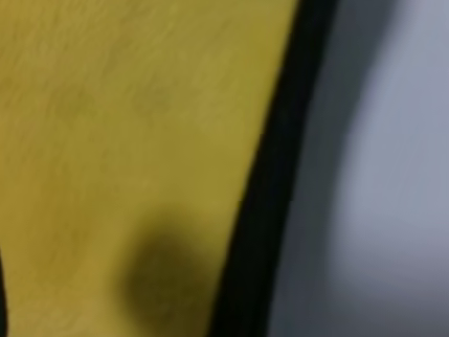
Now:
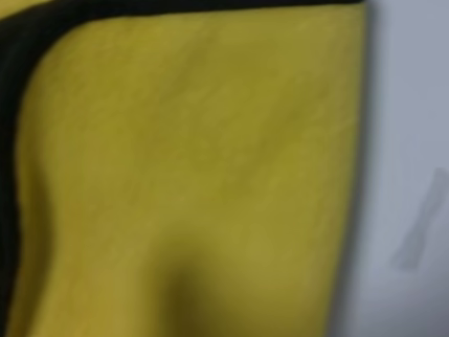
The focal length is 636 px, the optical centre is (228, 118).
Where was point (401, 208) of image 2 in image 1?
out of view
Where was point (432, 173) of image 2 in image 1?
out of view
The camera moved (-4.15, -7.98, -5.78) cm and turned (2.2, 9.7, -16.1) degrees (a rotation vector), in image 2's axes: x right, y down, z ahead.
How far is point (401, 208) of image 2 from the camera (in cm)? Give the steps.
In image 1: out of view, so can't triangulate
Depth ≈ 23.7 cm
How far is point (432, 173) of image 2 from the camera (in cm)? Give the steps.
In image 1: out of view, so can't triangulate
Depth ≈ 23.6 cm
